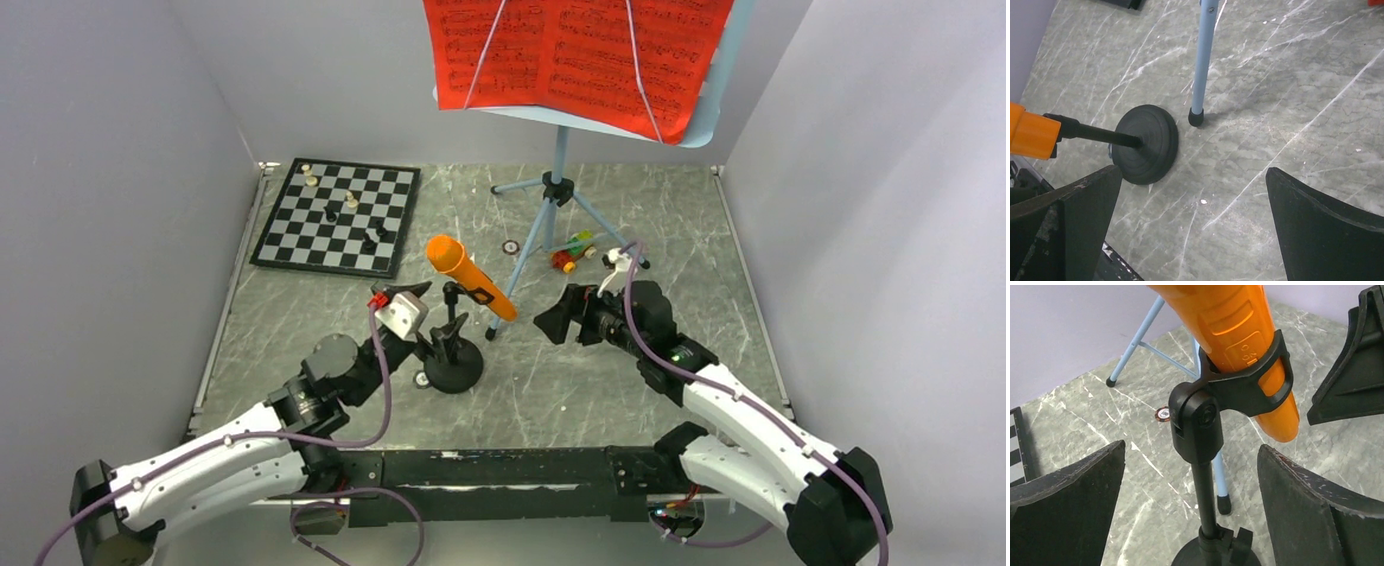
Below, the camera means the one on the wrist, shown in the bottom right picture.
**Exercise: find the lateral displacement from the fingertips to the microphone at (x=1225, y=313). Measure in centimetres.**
I'd say 1.5 cm to the right.

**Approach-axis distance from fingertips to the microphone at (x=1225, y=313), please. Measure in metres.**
Close to 0.010 m.

